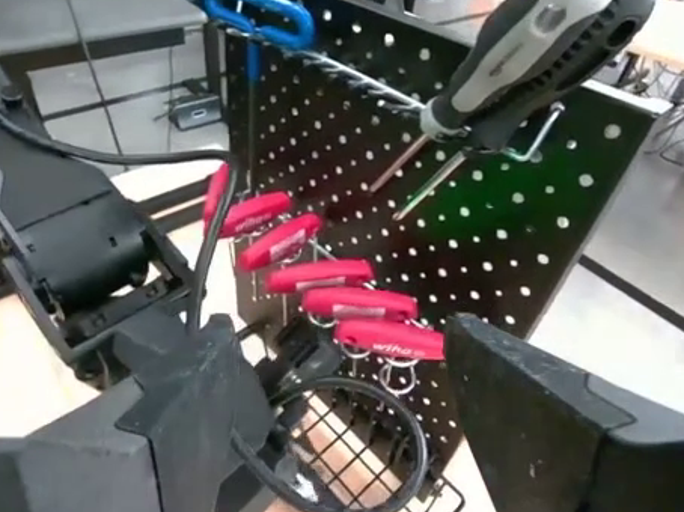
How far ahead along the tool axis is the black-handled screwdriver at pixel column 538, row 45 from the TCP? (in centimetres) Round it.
9 cm.

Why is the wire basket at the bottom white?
The wire basket is actually black, not white.

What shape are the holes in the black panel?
The holes in the panel are round.

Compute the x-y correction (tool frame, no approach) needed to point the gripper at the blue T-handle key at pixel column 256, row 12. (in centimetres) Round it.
Left: 4 cm, up: 9 cm.

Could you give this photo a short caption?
Robot gripper facing a pegboard of hand tools

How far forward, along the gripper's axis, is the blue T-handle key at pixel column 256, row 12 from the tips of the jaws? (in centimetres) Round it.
27 cm.

